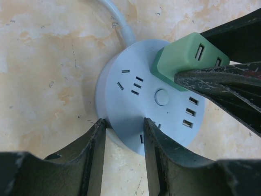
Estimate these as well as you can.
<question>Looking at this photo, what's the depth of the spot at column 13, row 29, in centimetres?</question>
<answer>13.6 cm</answer>
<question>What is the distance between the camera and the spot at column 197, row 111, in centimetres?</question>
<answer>17.5 cm</answer>
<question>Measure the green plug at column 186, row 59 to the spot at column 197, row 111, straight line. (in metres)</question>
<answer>0.074 m</answer>
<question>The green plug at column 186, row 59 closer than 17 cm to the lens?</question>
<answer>yes</answer>
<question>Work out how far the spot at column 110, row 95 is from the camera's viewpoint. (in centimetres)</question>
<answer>13.9 cm</answer>
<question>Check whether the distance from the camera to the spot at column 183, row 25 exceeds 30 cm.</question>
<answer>no</answer>
